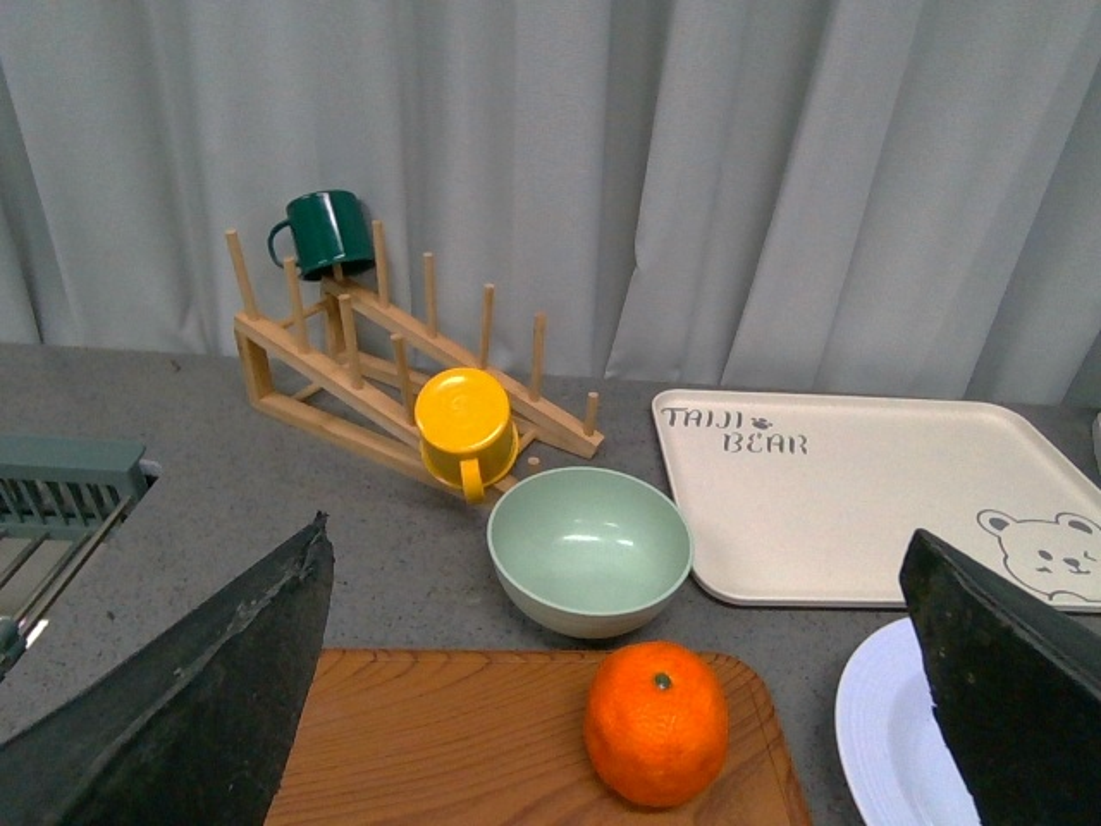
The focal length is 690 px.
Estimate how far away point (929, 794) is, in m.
0.365
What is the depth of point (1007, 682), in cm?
7.9
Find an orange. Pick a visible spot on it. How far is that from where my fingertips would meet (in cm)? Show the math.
Where the fingertips would meet: at (619, 547), depth ≈ 10.2 cm
Orange: at (658, 723), depth ≈ 32.5 cm
Forward = object depth - fingertip depth = 32.5 - 10.2 = 22.3 cm
Right of the fingertips ≈ 4.1 cm
Down from the fingertips ≈ 12.4 cm
Total distance = √(forward² + right² + down²) = √(22.3² + 4.1² + 12.4²) = 25.8 cm
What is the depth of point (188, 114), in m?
0.620
